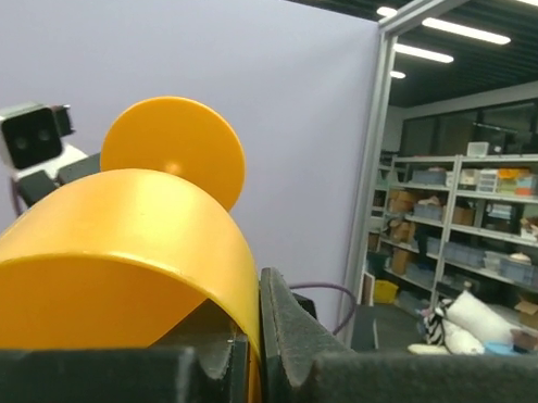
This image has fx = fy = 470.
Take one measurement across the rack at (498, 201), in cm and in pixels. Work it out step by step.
Actual size ≈ 115.8 cm
Edge pixels: (498, 155), (498, 281)
Size in pixels = 281 - 155 = 126 px
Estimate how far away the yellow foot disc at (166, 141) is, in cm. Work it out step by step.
Actual size ≈ 6.8 cm
Edge pixels: (113, 124), (244, 166)
Size in pixels = sqrt((244 - 113)^2 + (166 - 124)^2) = 138 px
Distance = focal length * actual size / size in pixels = 470 * 6.8 / 138 = 23.2 cm
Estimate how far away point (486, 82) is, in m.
4.913
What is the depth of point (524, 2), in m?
3.255
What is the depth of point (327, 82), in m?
0.873
